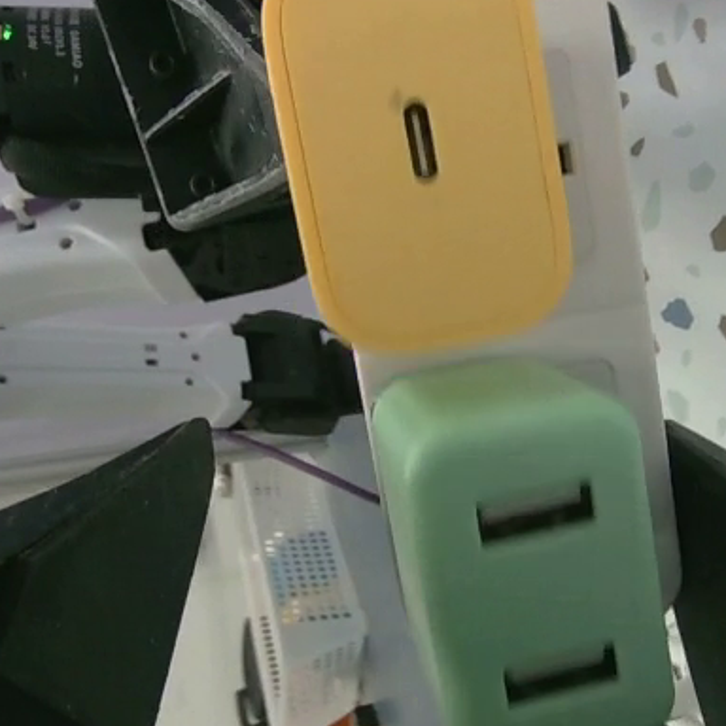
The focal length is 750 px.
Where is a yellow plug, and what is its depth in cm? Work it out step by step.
Location: (399, 31)
Edges: (286, 161), (551, 114)
Span in the image = sqrt((551 - 286)**2 + (161 - 114)**2) = 269 px
Real span ~ 3.2 cm
Depth = focal length * real span / span in the image = 750 * 3.2 / 269 = 8.9 cm
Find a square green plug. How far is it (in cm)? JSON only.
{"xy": [507, 462], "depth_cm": 8.3}
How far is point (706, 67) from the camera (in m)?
0.275
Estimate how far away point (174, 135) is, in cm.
17.8
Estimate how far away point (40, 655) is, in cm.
8.4
